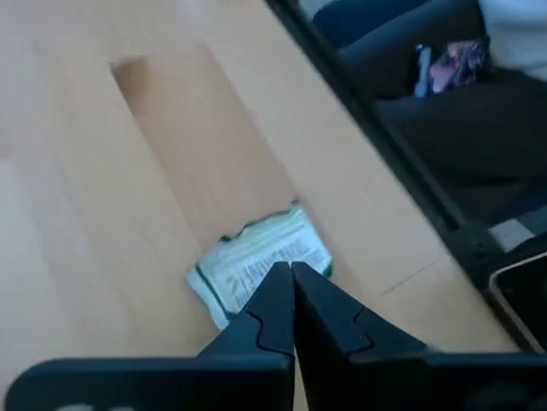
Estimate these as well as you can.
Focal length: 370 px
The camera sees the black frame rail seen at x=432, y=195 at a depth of 160 mm.
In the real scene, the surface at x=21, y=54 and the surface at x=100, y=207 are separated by 85 mm, point to point.
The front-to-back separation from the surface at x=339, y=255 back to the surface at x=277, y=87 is 34 mm.
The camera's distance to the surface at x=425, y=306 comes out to 136 mm.
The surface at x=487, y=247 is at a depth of 149 mm.
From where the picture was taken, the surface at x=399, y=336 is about 64 mm away.
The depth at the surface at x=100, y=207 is 128 mm.
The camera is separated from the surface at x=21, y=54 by 153 mm.
